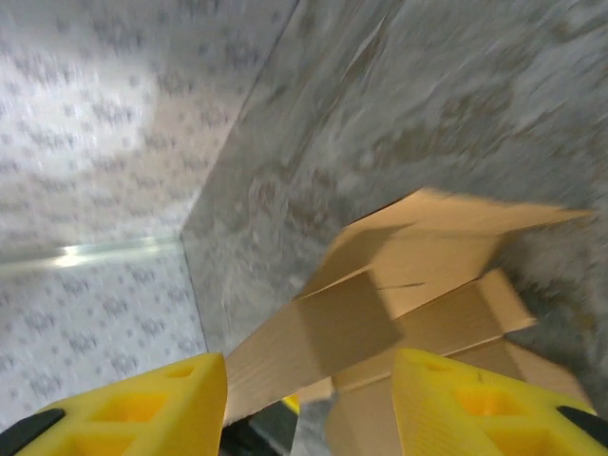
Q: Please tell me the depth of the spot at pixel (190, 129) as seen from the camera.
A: Approximately 52.6 cm.
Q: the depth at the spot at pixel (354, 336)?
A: Somewhere near 15.8 cm.
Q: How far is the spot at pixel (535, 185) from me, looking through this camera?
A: Somewhere near 21.0 cm.
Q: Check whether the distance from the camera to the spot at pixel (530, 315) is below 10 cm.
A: No.
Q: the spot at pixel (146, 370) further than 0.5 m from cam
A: Yes.
